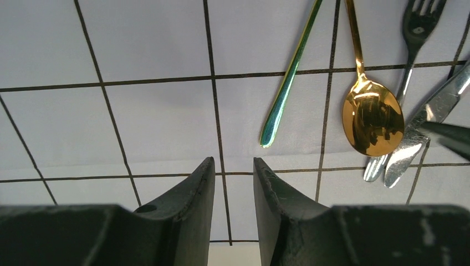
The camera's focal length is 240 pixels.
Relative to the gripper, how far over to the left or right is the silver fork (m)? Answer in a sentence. Centering the tool tip on the silver fork calls for a sideways translation of 0.117m right.
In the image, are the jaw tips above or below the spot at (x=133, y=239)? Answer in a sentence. The jaw tips appear above the spot at (x=133, y=239) in the image.
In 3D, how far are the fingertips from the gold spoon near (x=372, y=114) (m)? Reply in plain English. Straight-line range from the fingertips to the gold spoon near (x=372, y=114): 0.100m.
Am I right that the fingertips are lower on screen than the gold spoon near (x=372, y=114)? Yes.
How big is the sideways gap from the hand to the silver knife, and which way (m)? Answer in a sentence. The lateral move that lines the hand up with the silver knife is 0.146m right.
